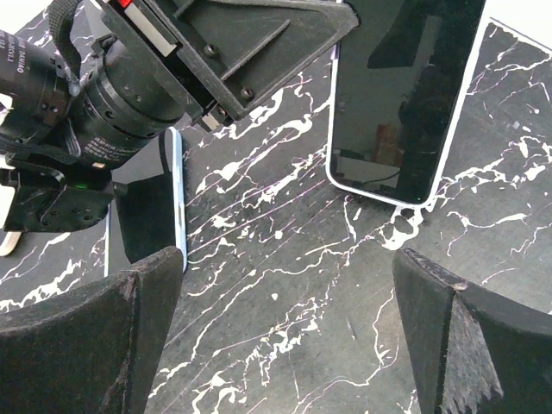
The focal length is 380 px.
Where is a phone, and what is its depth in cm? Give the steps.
Pixel: (405, 58)
Endpoints: (332, 70), (460, 108)
Size in the image = √((460 − 332)² + (108 − 70)²) = 134 px
True size ≈ 7.6 cm
Distance from the camera = focal length × true size ÷ size in the image = 380 × 7.6 ÷ 134 = 21.6 cm
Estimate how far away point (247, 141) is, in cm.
34.3
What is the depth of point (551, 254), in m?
0.245
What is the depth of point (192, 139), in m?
0.362
